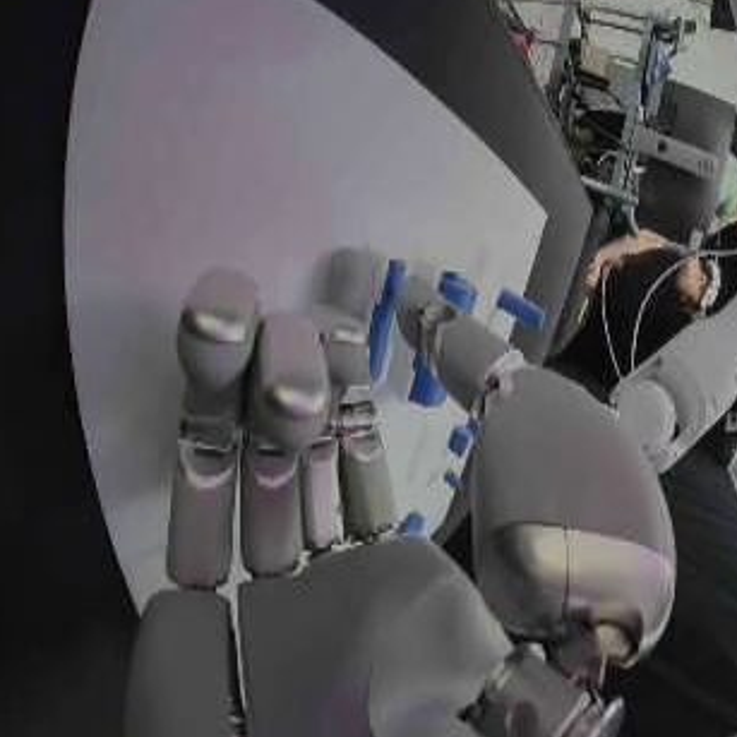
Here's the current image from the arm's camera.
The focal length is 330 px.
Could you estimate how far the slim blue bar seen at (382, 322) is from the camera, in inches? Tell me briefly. Measured from the camera, the slim blue bar seen at (382, 322) is 5.8 inches away.
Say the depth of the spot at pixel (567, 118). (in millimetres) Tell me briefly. The spot at pixel (567, 118) appears at a camera distance of 1002 millimetres.
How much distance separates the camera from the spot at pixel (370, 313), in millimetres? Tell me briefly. The camera sees the spot at pixel (370, 313) at a depth of 157 millimetres.
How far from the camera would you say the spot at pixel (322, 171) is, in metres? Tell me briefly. The camera sees the spot at pixel (322, 171) at a depth of 0.109 metres.
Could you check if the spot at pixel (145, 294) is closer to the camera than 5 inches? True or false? True
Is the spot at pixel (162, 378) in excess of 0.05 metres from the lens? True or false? True
